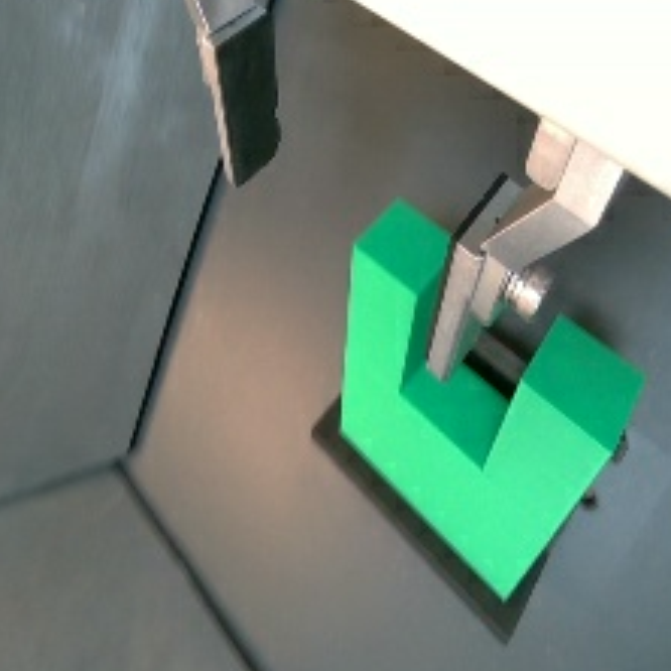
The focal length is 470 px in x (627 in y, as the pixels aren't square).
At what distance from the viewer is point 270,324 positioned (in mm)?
314

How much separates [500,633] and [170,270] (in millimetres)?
268

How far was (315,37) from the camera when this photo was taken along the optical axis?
0.294 meters

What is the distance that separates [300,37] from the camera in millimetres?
300

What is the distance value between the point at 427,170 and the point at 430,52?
4.8 centimetres

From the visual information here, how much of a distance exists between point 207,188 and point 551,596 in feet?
0.913

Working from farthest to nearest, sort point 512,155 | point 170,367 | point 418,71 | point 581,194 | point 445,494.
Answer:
point 170,367 → point 418,71 → point 512,155 → point 445,494 → point 581,194

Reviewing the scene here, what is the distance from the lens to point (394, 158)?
27.1 cm

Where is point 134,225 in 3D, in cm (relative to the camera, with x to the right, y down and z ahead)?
(-14.2, -5.8, 32.6)

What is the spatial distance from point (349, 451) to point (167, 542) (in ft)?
0.629

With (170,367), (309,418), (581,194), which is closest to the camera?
(581,194)

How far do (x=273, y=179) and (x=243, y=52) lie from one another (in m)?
0.171

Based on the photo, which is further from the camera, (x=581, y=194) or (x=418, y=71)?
(x=418, y=71)

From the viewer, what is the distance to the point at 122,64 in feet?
0.974

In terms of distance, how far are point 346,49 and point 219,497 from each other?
242mm

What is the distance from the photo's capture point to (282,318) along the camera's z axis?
1.015 ft

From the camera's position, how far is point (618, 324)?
0.725ft

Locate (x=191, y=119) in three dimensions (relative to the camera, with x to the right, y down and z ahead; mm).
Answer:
(-97, -109, 313)

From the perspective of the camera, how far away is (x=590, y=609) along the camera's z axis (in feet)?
0.746

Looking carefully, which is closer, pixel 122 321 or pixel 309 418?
pixel 309 418

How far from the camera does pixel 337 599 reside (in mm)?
293

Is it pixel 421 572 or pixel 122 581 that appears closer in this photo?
pixel 421 572

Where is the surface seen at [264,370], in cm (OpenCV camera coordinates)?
(-4.8, 1.8, 31.7)
